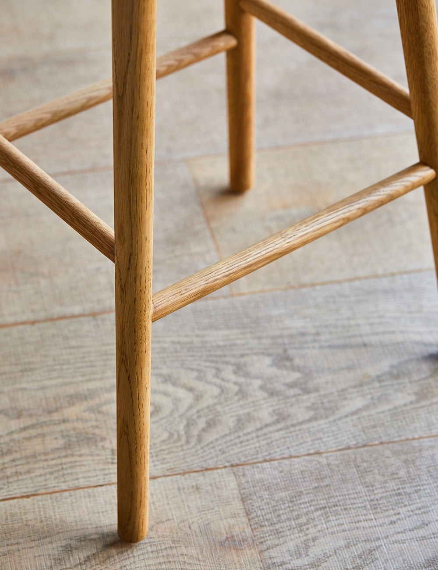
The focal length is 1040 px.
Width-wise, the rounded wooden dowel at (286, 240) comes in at 0.021 m.
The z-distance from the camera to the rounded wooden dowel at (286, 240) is 1.023 m.
